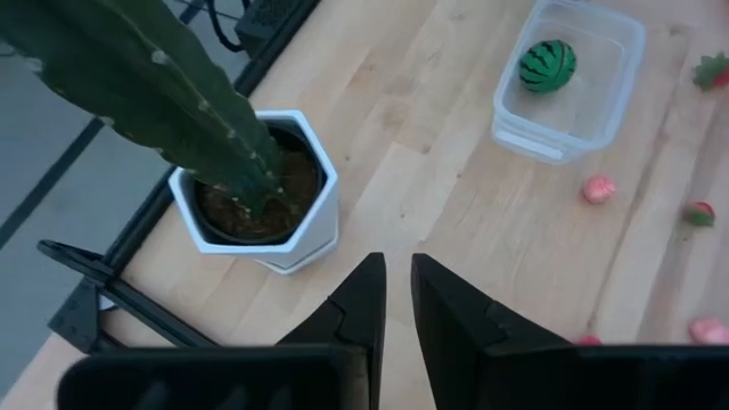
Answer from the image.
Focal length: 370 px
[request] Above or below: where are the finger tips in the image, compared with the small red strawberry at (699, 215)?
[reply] Below
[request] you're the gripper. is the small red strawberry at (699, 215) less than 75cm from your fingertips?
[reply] Yes
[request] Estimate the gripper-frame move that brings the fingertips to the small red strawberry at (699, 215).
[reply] 34.6cm to the right, then 8.5cm down, then 27.0cm forward
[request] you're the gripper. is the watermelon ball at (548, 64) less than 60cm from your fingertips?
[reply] Yes
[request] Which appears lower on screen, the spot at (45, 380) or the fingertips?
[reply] The spot at (45, 380)
